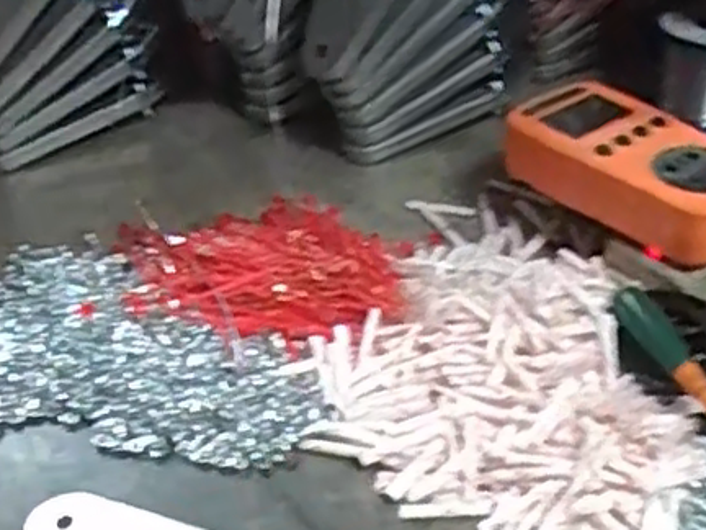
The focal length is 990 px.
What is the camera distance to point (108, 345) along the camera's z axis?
462 millimetres

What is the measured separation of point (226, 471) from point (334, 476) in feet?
0.150

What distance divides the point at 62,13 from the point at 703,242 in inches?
12.60

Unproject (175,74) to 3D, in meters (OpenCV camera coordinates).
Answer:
(-0.110, -0.119, 0.617)

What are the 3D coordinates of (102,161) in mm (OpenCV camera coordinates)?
(-153, -63, 604)

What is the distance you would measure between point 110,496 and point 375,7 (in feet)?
0.868

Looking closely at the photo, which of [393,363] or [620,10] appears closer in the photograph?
[393,363]

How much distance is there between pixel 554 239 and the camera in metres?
0.499

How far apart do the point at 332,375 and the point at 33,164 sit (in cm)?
26.3

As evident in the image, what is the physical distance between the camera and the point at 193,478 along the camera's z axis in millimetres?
410

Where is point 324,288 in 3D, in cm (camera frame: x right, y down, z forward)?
(-1.3, 1.1, 46.6)

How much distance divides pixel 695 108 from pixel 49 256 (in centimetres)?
36.9

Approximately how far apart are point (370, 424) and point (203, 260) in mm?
133

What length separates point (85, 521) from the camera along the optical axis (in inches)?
15.09

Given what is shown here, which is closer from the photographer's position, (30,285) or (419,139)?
(30,285)

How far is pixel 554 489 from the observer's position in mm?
381

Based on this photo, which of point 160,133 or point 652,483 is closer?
point 652,483

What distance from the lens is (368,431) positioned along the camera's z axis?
41.6cm

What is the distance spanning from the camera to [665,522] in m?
0.365

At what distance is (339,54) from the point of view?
1.688 feet

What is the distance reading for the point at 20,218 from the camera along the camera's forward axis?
61.7 centimetres

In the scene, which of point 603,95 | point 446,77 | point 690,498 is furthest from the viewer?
point 446,77

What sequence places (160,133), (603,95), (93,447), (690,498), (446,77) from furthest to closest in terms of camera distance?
(160,133) → (446,77) → (603,95) → (93,447) → (690,498)
